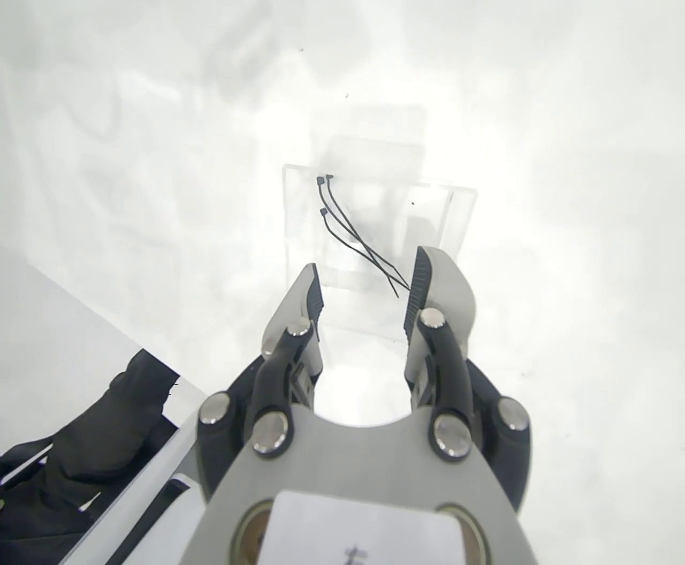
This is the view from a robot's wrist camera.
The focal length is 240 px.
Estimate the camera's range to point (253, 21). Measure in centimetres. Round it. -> 13 cm
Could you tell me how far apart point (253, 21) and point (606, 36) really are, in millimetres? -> 172 mm
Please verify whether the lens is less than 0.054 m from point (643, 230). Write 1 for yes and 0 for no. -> 0
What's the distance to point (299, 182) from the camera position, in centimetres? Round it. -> 16 cm
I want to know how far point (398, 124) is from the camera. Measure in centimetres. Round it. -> 13 cm
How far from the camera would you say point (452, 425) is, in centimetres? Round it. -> 6 cm
